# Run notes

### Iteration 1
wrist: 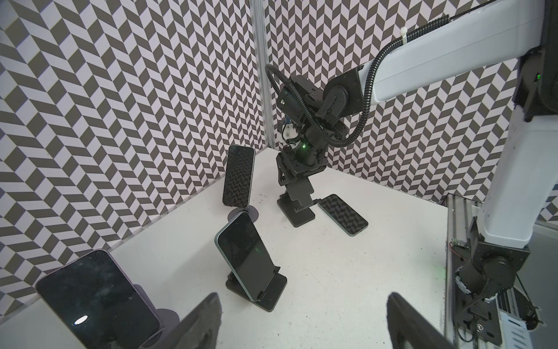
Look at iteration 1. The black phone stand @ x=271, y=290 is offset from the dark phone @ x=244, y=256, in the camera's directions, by 0.038 m right, 0.084 m down and 0.063 m forward.

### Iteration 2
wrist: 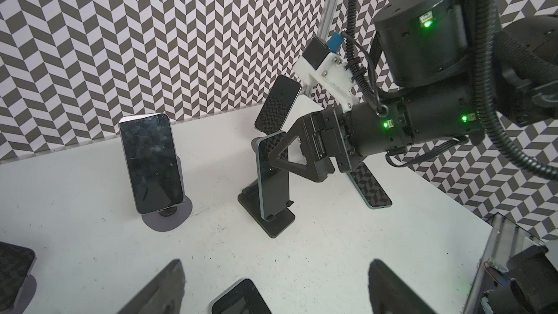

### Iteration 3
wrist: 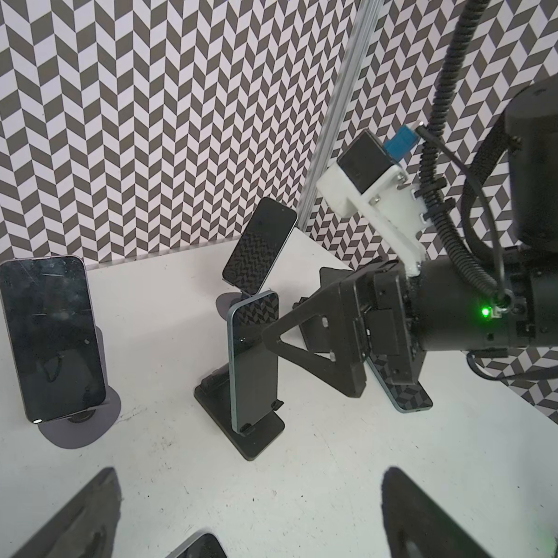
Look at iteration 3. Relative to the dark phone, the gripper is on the left.
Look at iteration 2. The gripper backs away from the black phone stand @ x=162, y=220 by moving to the right.
